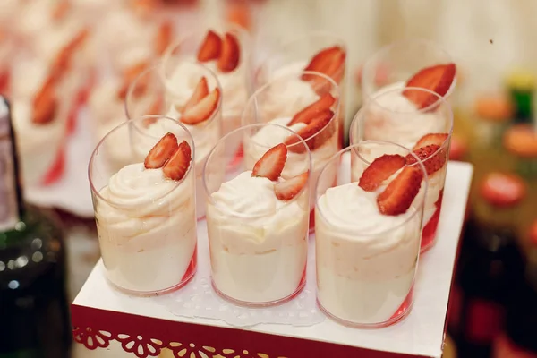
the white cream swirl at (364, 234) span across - 5 cm.
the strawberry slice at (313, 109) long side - 3 cm.
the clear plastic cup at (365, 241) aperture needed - 5 cm.
